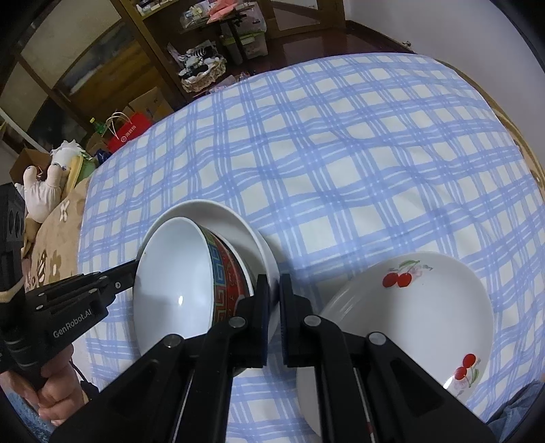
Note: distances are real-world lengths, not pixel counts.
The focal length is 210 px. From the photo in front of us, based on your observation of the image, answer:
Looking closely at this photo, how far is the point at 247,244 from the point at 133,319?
216 millimetres

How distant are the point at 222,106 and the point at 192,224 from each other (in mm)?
266

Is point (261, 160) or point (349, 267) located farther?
point (261, 160)

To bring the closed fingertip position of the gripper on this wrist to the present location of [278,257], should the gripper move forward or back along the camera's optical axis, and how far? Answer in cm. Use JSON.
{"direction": "forward", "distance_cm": 6.9}

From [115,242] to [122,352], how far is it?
0.17 m

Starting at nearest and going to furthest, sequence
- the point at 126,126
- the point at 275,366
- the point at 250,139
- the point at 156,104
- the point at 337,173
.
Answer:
1. the point at 275,366
2. the point at 337,173
3. the point at 250,139
4. the point at 126,126
5. the point at 156,104

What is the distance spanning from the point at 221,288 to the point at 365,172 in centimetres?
17.6

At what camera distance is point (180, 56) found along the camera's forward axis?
87.3cm

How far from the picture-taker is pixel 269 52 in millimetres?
1179

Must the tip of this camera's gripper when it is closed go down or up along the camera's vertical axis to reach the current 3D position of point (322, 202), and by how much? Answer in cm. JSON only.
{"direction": "up", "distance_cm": 5.9}

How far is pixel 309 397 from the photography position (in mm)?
122

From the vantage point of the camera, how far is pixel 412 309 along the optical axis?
0.14 m

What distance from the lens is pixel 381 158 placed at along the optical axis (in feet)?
0.63

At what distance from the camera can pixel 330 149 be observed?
0.21 meters

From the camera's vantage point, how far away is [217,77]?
36.62 inches

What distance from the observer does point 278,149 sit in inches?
9.21

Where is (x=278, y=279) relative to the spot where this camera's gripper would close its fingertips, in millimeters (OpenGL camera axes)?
(3, 4, 4)

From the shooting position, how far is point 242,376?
0.17 metres

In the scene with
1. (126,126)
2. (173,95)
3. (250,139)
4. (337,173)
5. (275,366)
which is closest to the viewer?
(275,366)

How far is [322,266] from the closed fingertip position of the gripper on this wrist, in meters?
0.07

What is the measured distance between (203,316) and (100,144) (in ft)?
3.58

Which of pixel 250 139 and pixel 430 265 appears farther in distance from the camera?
pixel 250 139

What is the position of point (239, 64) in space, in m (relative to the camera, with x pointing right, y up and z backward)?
(-0.201, 1.018, -1.029)

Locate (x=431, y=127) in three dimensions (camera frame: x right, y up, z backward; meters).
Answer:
(0.211, 0.130, -0.196)

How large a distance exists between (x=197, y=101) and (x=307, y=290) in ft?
1.21

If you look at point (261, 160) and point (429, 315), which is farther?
point (261, 160)

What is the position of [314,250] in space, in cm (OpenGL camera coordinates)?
(3.9, -2.3, -19.1)
